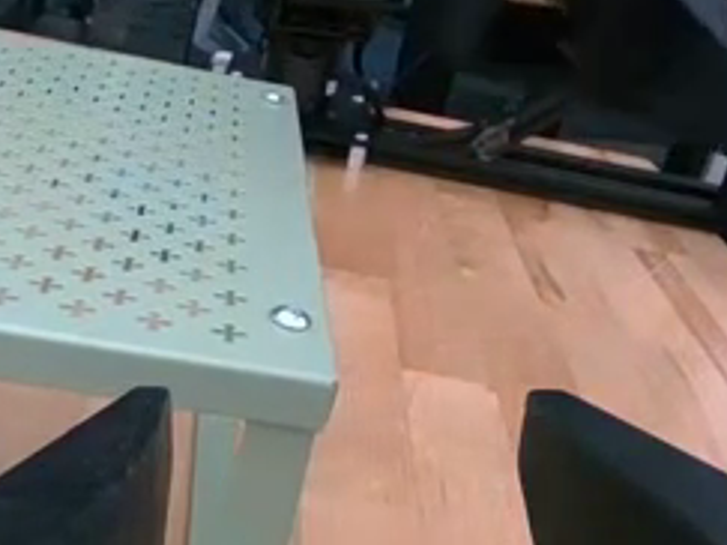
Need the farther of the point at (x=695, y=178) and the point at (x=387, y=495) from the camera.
The point at (x=695, y=178)

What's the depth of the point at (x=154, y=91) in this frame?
35.0 centimeters

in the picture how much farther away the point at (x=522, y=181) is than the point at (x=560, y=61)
48.7 centimeters

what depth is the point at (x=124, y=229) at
24.1 centimeters

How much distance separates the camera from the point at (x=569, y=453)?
9.5 centimeters

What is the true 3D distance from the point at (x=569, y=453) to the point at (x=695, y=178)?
83.0 centimeters

